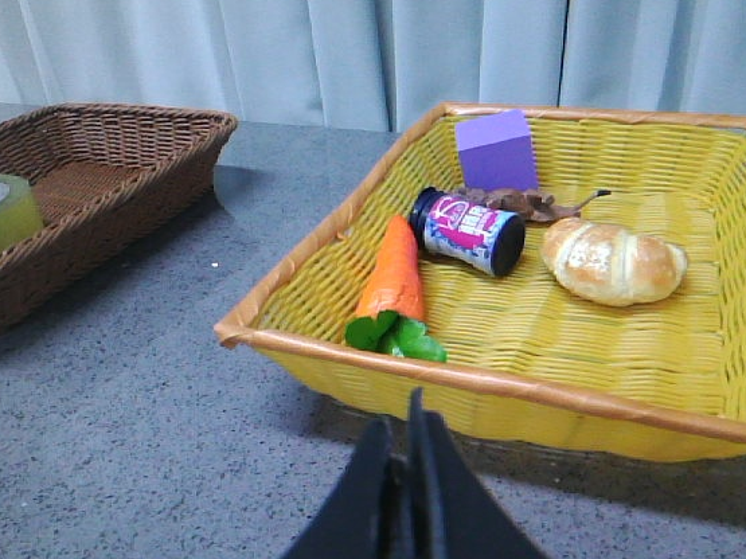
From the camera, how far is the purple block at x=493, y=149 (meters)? 0.535 meters
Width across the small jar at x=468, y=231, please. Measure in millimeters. 42 millimeters
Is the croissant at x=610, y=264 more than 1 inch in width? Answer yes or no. yes
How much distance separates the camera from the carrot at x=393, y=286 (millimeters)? 400 millimeters
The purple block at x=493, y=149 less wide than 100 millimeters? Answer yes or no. yes
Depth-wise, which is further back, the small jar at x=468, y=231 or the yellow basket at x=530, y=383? the small jar
